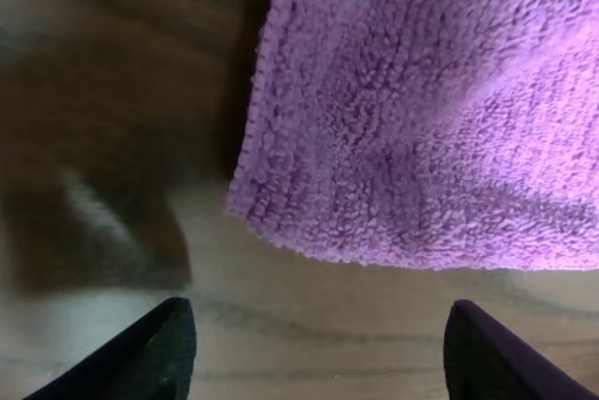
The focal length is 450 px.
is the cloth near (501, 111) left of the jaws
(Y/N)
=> N
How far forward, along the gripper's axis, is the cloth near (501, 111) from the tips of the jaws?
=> Approximately 45mm.
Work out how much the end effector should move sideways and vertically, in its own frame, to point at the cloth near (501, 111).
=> 51mm to the right, 31mm up.
